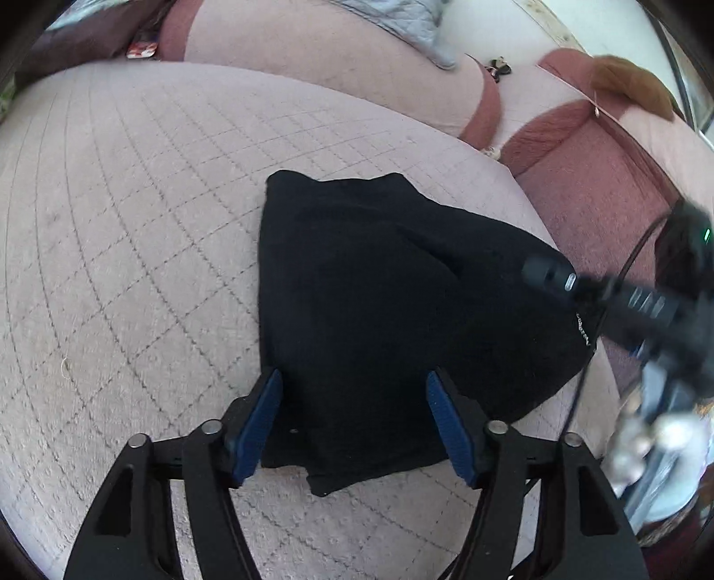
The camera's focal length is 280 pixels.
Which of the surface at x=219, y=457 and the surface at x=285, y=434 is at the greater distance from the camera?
The surface at x=285, y=434.

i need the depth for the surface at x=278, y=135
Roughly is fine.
Approximately 24 cm.

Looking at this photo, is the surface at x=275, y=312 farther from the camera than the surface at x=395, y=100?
No.

